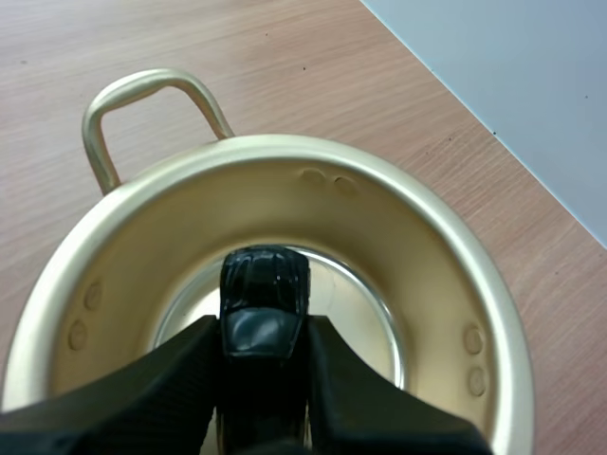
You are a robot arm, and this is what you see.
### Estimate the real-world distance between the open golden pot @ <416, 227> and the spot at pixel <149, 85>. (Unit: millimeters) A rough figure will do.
207

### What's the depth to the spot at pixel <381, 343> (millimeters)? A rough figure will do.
176

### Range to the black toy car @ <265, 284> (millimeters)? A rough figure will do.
107

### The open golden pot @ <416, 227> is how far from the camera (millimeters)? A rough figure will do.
144

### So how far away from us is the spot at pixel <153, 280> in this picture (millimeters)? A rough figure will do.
160

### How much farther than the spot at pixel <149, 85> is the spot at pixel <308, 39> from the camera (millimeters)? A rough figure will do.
45

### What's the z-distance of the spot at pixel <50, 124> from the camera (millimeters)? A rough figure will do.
228

